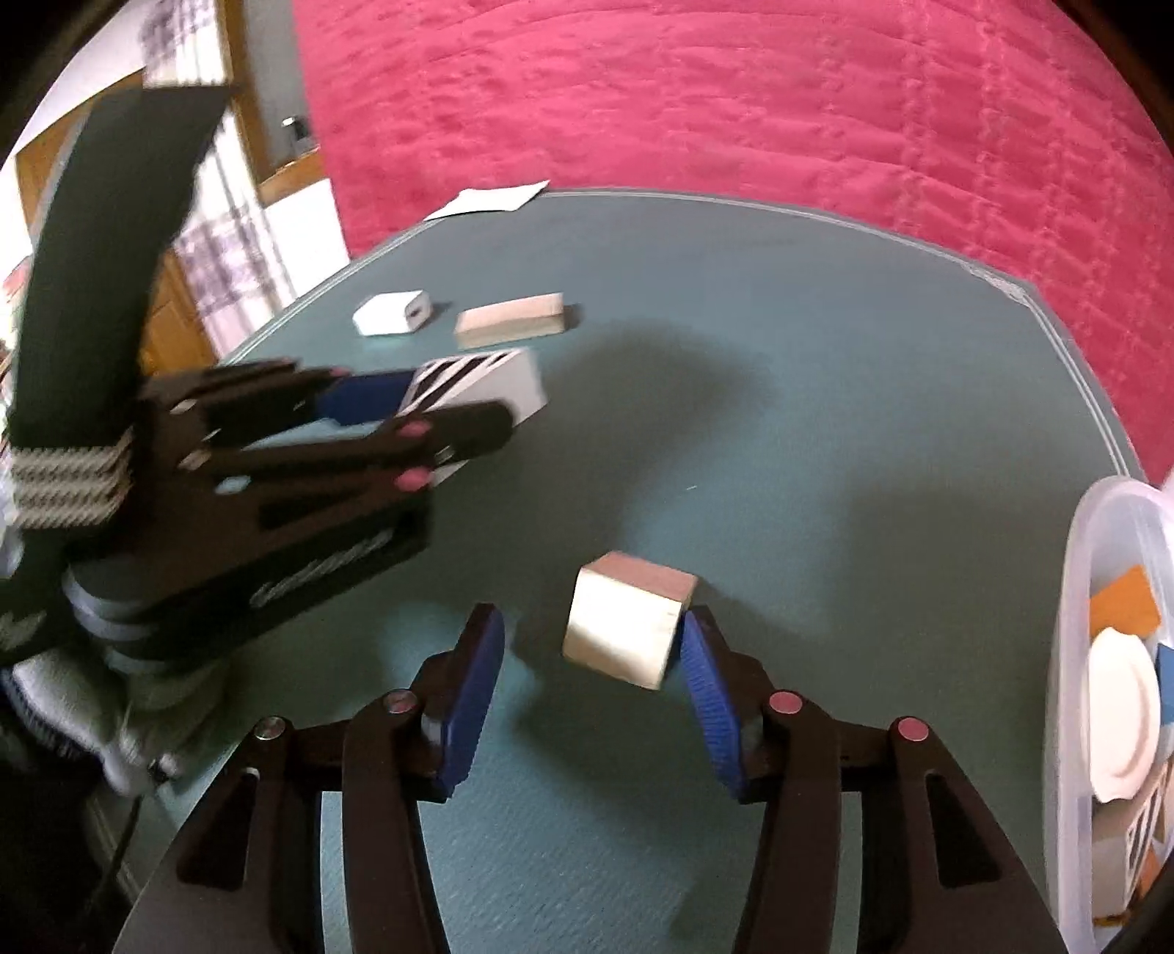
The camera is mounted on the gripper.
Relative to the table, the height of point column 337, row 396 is 0.053 m.
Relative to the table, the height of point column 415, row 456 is 0.054 m.
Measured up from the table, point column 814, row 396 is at 0.000 m.
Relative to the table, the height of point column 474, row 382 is 0.043 m.
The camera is 0.126 m above the table.
